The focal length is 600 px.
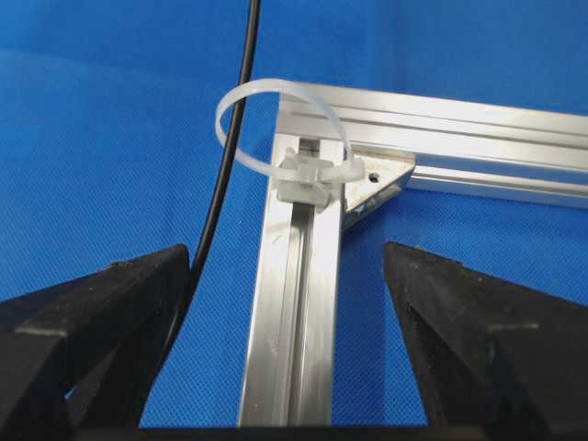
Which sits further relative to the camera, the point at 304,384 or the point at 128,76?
the point at 128,76

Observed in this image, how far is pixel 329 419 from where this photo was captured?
0.631ft

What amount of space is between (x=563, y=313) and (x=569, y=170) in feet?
0.518

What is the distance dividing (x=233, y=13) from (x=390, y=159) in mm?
126

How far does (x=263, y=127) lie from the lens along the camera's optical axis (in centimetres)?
27.3

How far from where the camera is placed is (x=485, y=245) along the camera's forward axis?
0.250 metres

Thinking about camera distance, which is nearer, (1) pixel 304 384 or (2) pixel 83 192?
(1) pixel 304 384

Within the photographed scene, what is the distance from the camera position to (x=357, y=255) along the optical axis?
0.244 metres

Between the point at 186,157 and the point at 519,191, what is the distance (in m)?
0.144

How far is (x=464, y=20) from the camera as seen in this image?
12.23 inches

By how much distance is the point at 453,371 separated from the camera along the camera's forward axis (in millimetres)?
123

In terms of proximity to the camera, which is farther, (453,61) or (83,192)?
(453,61)

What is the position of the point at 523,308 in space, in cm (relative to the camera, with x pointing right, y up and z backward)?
(3.9, -1.3, -10.0)

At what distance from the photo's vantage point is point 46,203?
0.250 m

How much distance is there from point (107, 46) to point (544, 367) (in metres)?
0.267

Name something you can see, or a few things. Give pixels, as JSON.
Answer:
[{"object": "wire", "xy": [216, 201]}]

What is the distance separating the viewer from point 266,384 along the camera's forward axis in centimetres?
19.5

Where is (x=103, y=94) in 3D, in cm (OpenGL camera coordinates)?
(-8.7, 6.3, -27.7)
